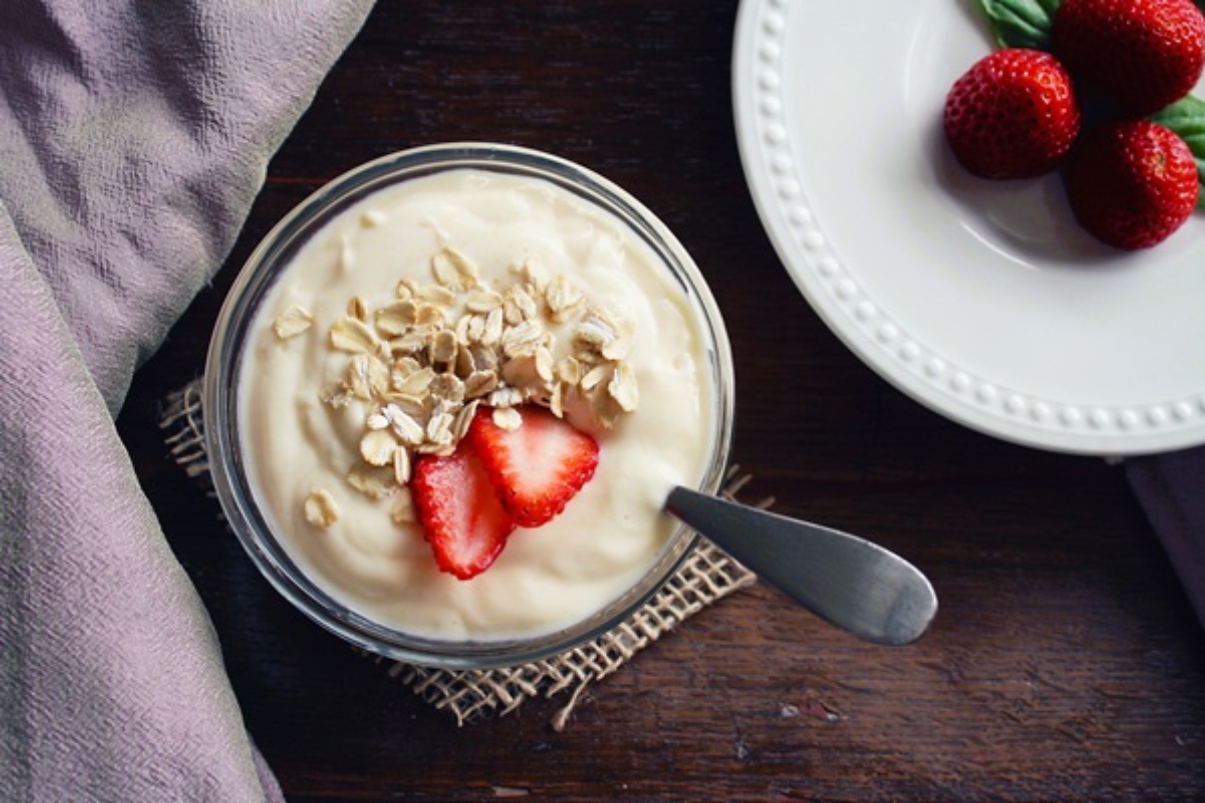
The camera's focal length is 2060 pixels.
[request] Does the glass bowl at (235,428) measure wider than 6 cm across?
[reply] yes
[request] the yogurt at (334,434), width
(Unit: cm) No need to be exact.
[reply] Somewhere near 10 cm.
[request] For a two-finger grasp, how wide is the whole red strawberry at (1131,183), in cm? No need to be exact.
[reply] I'd say 3 cm.
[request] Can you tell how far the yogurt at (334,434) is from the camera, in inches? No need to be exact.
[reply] About 17 in.
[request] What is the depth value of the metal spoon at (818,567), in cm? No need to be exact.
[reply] About 41 cm from the camera.
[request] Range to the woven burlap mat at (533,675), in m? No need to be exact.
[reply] Roughly 0.48 m from the viewpoint.
